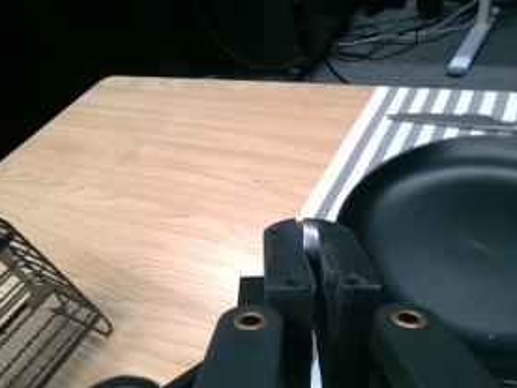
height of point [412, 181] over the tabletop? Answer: about 0.016 m
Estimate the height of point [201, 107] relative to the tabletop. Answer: about 0.000 m
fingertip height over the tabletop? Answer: about 0.178 m
